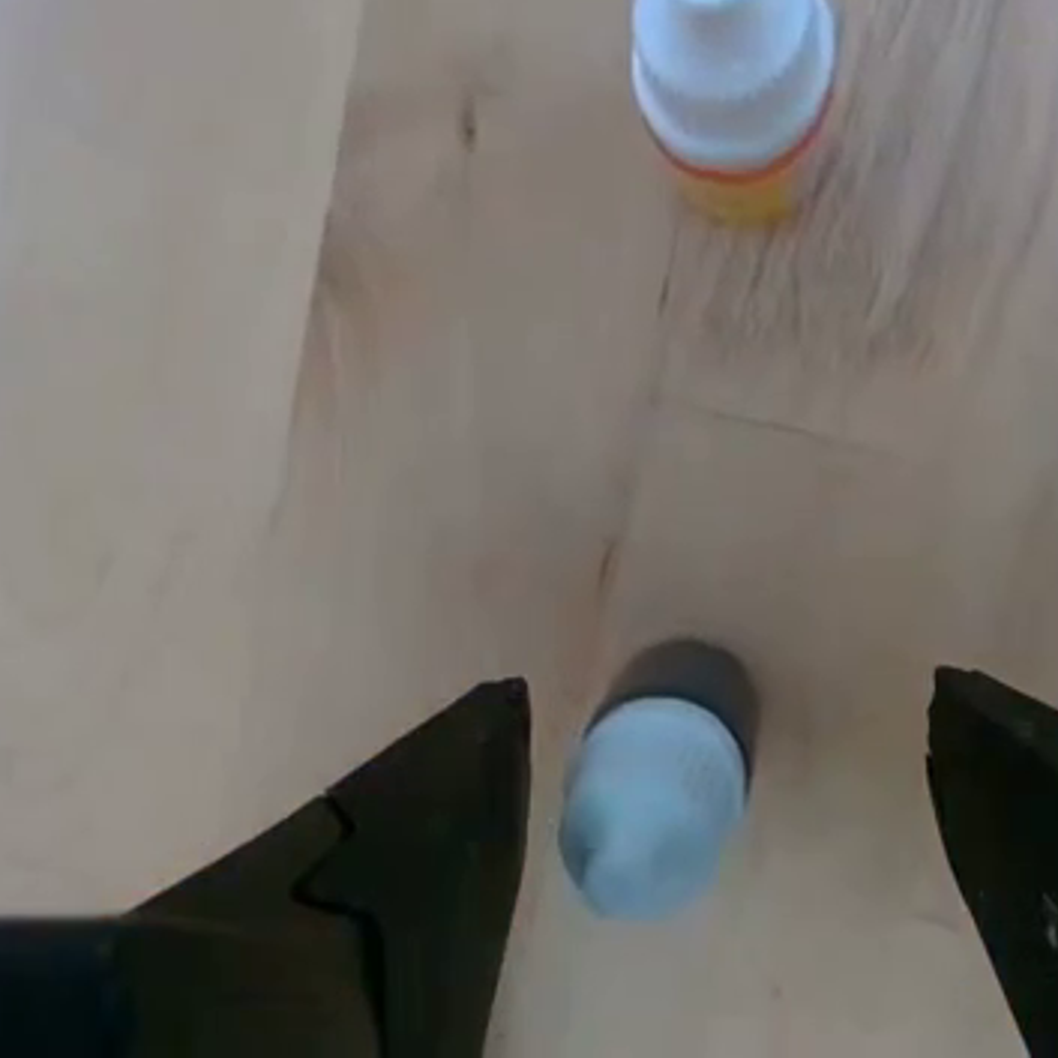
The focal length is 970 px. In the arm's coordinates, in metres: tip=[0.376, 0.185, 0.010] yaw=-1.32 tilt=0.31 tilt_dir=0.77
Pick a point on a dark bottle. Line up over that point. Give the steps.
Dark bottle: at (660, 774)
Going straight down, the gripper lands at: (721, 696)
Error right in the picture: about -0.003 m
Error up in the picture: about 0.000 m
Picture right, in the arm's axes = (cos(yaw), sin(yaw)) = (cos(-1.32), sin(-1.32)) = (0.248, -0.969)
Picture up, in the arm's axes = (-sin(yaw), cos(yaw)) = (0.969, 0.248)
Move = error right * picture right + error up * picture up = -0.003 * (0.248, -0.969) + 0.000 * (0.969, 0.248) = (-0.001, 0.003) m
New position = tip + move = (0.376, 0.185) + (-0.001, 0.003) = (0.375, 0.188) m
Length of the move = sqrt((-0.001)^2 + 0.003^2) = 0.003 m
Lined up to begin with (within 0.02 m)? 0.003 < 0.02, so yes
